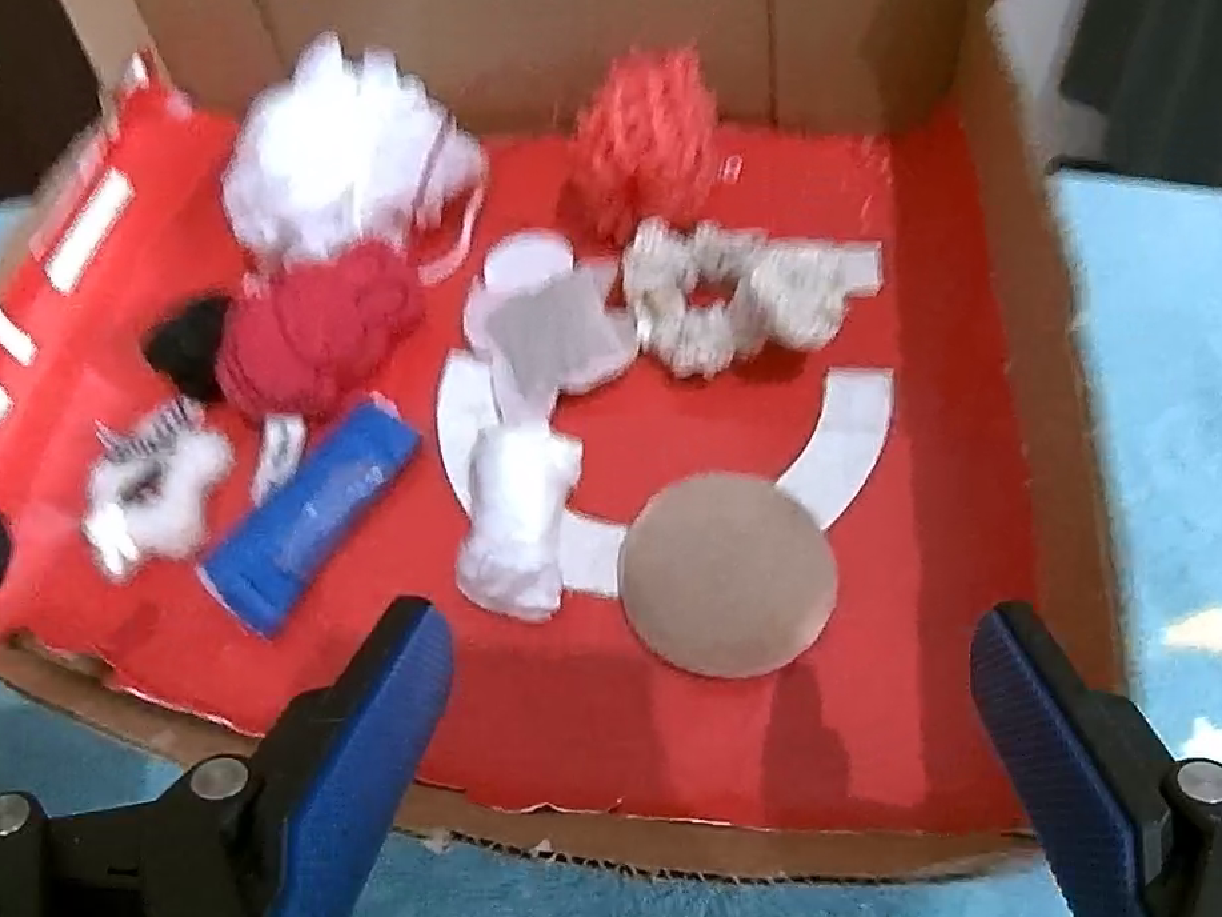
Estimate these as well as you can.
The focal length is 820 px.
(1) The white rolled cloth located at (521, 519) is the destination. Which way should the open cardboard box located at (1034, 345) be pushed: left or right?
Solution: left
(2) Should the open cardboard box located at (1034, 345) go down or up in the frame in order to reach the white rolled cloth located at (521, 519)?
Solution: down
